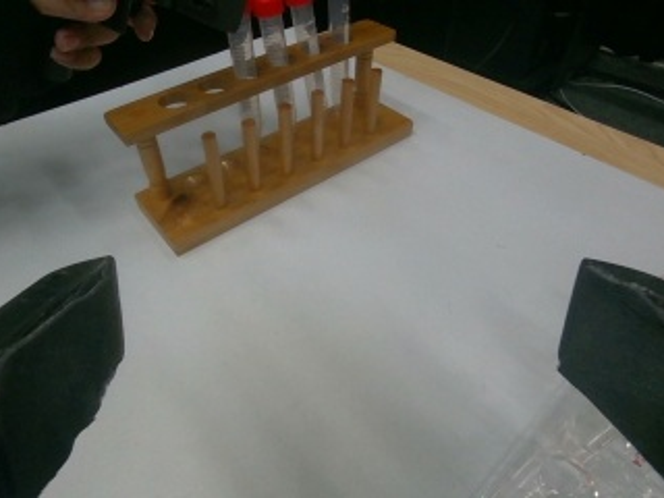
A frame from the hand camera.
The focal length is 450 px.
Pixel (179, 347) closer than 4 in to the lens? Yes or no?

no

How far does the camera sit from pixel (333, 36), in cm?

approx. 35.7 cm

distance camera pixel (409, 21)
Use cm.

approx. 143.1 cm

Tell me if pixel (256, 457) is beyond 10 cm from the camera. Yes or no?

yes

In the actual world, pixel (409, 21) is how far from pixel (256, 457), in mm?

approx. 1486 mm

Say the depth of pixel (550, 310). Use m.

approx. 0.287 m

